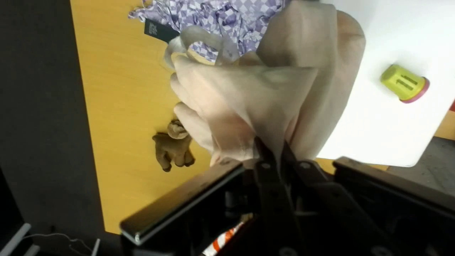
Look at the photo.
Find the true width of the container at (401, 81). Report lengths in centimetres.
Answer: about 4.5 centimetres
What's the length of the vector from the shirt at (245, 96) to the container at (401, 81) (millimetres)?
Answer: about 394 millimetres
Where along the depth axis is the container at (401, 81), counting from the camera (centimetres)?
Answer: about 43.8 centimetres
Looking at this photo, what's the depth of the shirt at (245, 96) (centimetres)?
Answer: about 16.9 centimetres
